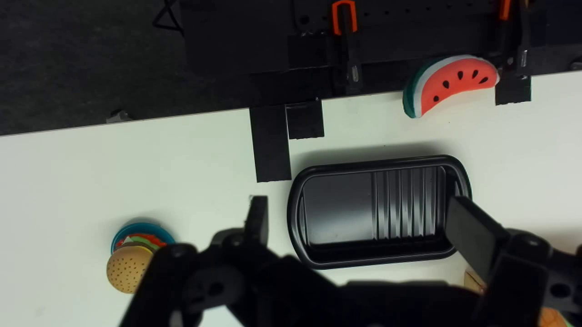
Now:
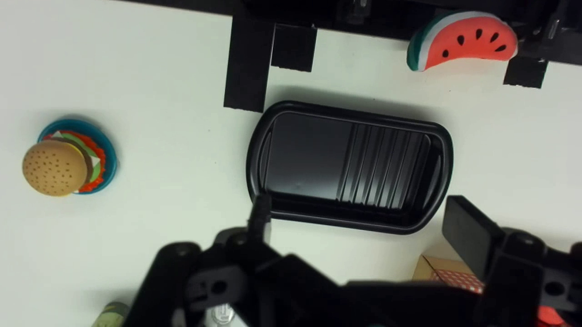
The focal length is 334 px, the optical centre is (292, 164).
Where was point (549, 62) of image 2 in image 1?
[531, 77]
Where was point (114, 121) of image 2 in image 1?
[169, 216]
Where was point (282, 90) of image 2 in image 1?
[303, 157]
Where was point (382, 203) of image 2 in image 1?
[416, 233]
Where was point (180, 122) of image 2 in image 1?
[224, 204]
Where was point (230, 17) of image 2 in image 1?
[247, 109]
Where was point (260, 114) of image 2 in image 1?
[290, 182]
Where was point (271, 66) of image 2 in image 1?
[289, 140]
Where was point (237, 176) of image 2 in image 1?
[281, 238]
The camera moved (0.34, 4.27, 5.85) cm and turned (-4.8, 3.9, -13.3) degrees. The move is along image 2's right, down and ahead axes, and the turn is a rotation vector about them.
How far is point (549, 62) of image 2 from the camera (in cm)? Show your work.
Same point in image 1: (531, 77)
Lens distortion: small
Corrected for the turn = (531, 77) rotated by (4.8, -3.9, 13.3) degrees = (518, 105)
Parallax in y = 105 − 62 = 43 px
Pixels from centre = 105 − 164 = -59 px
Depth = (focal length × move down − pixels from centre × move ahead) ÷ parallax = (334 × 4.27 − (-59) × 5.85) ÷ 43 = (1426.18 − (-345.15)) ÷ 43 = 1771.33 ÷ 43 = 41.2 cm
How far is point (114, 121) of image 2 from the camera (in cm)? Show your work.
Same point in image 1: (169, 216)
Lens distortion: small
Corrected for the turn = (169, 216) rotated by (4.8, -3.9, 13.3) degrees = (138, 156)
Parallax in y = 156 − 121 = 35 px
Pixels from centre = 156 − 164 = -8 px
Depth = (focal length × move down − pixels from centre × move ahead) ÷ parallax = (334 × 4.27 − (-8) × 5.85) ÷ 35 = (1426.18 − (-46.8)) ÷ 35 = 1472.98 ÷ 35 = 42.1 cm
